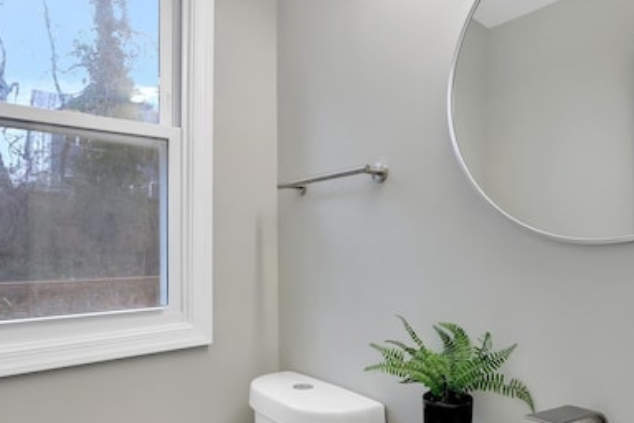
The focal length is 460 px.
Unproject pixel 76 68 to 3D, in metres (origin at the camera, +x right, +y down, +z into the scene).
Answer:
(-0.66, -0.39, 1.40)

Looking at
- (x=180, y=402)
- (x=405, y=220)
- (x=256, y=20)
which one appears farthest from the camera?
(x=256, y=20)

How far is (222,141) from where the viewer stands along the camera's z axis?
155cm

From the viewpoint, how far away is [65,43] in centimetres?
139

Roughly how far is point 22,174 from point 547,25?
1.29m

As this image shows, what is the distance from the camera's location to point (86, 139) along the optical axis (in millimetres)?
1377

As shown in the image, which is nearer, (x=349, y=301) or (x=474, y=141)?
(x=474, y=141)

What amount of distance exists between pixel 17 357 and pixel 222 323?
1.76 ft

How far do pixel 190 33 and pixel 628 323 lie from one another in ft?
4.56

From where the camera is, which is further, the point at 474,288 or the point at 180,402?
the point at 180,402

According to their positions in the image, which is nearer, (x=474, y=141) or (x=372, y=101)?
(x=474, y=141)

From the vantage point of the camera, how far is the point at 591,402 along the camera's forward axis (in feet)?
2.48

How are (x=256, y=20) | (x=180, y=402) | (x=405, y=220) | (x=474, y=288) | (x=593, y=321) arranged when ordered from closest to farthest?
(x=593, y=321)
(x=474, y=288)
(x=405, y=220)
(x=180, y=402)
(x=256, y=20)

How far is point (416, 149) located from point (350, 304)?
47 cm

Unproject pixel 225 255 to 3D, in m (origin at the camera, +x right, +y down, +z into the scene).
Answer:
(-0.29, 0.15, 1.53)

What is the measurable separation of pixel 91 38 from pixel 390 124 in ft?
2.93

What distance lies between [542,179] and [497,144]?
126 mm

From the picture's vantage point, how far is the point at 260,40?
5.46 feet

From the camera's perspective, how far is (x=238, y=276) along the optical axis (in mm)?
1552

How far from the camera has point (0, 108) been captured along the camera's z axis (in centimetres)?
126

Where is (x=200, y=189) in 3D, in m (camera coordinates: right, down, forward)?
(-0.35, -0.06, 1.47)

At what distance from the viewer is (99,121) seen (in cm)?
138

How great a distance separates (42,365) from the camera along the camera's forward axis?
1.22 m
